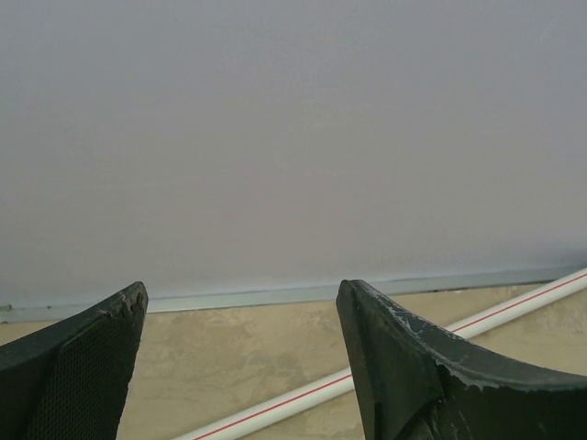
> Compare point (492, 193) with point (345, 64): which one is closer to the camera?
point (345, 64)
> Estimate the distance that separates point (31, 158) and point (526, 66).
0.494 m
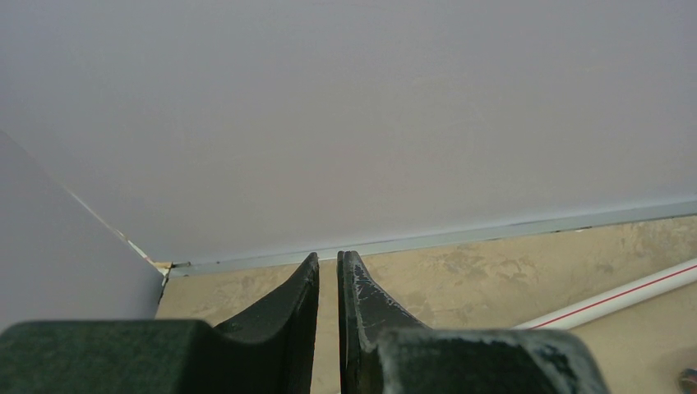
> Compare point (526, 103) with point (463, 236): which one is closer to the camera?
point (526, 103)
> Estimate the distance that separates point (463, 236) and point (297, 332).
0.534 m
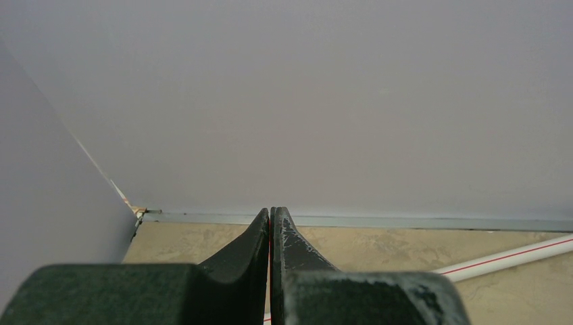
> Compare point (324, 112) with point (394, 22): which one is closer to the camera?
point (394, 22)
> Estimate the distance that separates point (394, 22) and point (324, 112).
0.143 m
